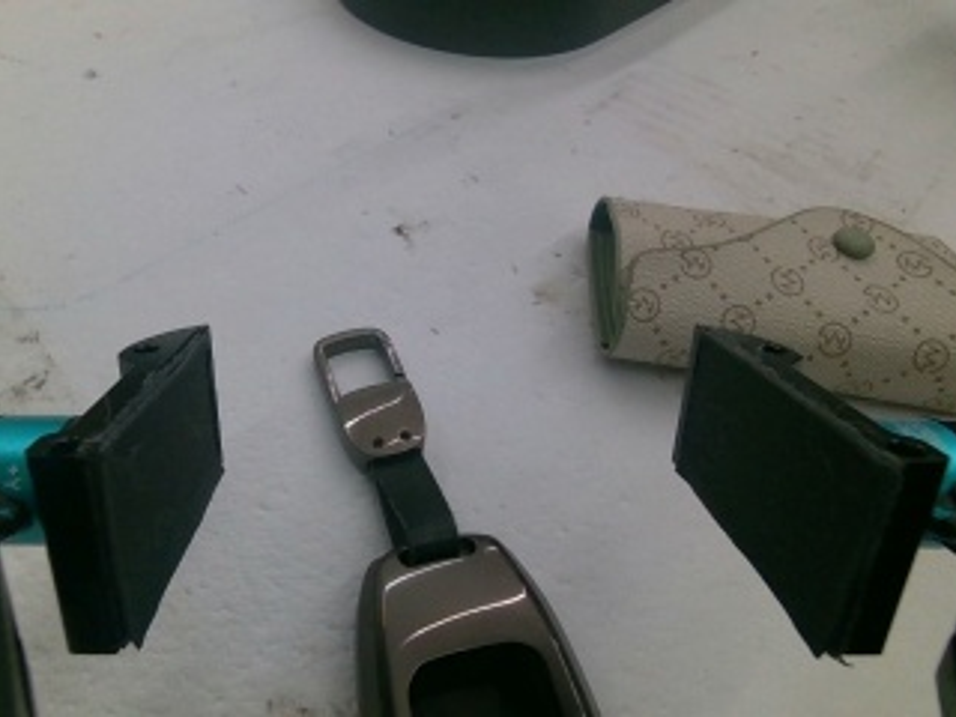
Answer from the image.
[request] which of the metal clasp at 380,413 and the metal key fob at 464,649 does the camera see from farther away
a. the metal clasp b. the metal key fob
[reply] a. the metal clasp
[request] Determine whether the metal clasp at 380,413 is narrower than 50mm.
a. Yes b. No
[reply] a. Yes
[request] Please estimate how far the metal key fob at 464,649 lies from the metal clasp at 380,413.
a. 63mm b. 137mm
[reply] a. 63mm
